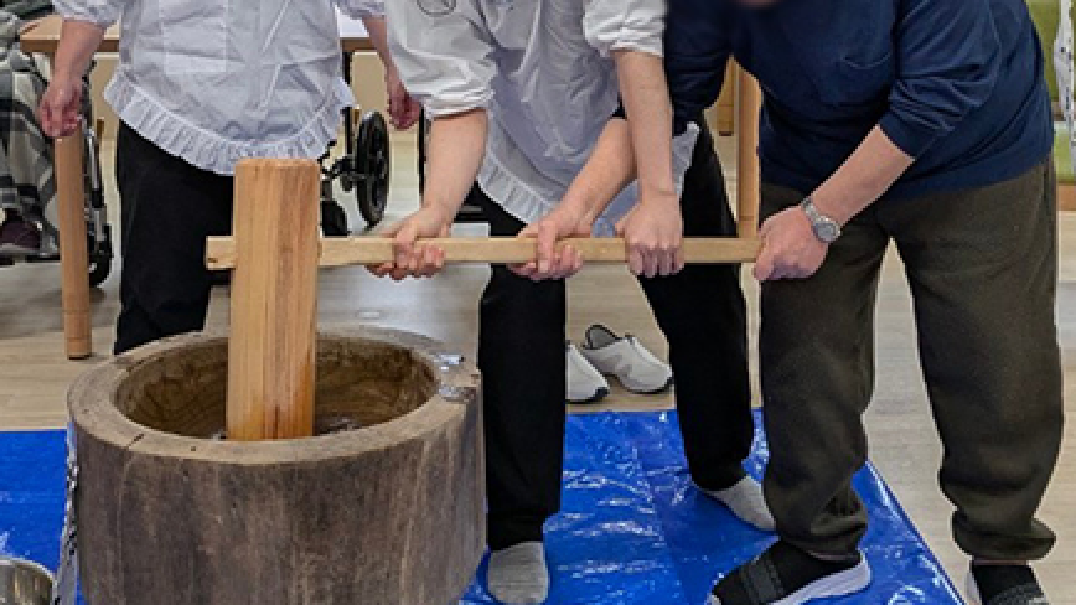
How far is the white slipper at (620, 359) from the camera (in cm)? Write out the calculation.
Opposite edges: (587, 327), (664, 391)
True span across the view ≈ 20.0 cm
Span in the image = √((664 − 587)² + (391 − 327)²) = 100 px
Focal length ≈ 1440 px
Distance = focal length × true span / span in the image = 1440 × 20.0 / 100 = 288.0 cm
